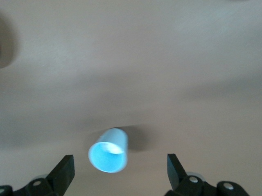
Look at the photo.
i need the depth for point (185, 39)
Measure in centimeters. 31.6 cm
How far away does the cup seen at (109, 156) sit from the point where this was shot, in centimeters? 34.8 cm
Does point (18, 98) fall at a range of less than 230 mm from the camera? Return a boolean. False
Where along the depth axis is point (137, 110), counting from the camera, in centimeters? 37.4 cm
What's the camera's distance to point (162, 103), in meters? 0.362 m
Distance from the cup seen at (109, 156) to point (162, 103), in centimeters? 16.9 cm
